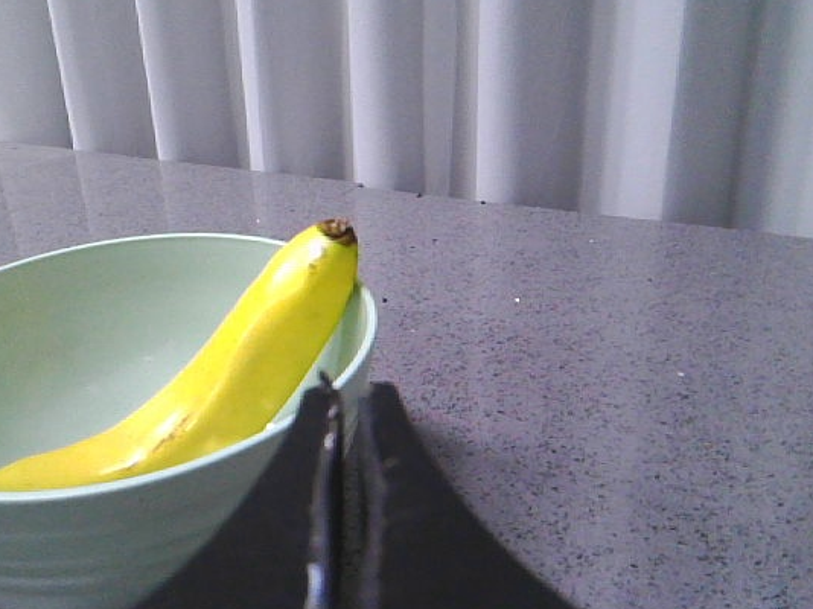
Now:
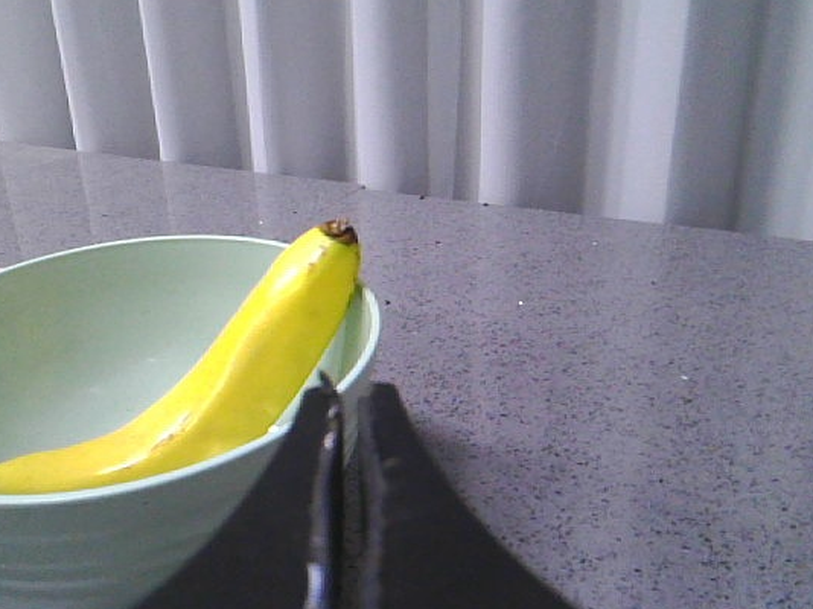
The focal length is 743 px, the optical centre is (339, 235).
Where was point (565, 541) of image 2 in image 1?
[562, 537]
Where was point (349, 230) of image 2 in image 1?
[348, 230]
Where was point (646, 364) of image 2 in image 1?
[642, 361]
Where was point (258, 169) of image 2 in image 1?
[255, 168]
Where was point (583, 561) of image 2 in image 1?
[580, 556]
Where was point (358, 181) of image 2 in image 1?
[355, 180]
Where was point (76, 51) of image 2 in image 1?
[73, 50]
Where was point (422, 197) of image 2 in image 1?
[419, 195]
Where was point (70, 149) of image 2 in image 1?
[68, 149]
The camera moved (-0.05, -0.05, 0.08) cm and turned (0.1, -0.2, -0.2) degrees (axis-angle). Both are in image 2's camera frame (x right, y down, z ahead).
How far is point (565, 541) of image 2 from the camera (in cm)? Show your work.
Match in image 1: (562, 537)
Lens distortion: small
Corrected for the turn = (562, 537) rotated by (-0.1, 0.2, 0.2) degrees = (564, 540)
Shift in x = 564 - 565 = -1 px, too small to triangulate
Depth ~ 30.5 cm
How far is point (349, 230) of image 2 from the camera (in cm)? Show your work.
Match in image 1: (348, 230)
Lens distortion: small
Corrected for the turn = (348, 230) rotated by (-0.1, 0.2, 0.2) degrees = (351, 231)
Shift in x = 351 - 349 = 2 px, too small to triangulate
Depth ~ 30.9 cm
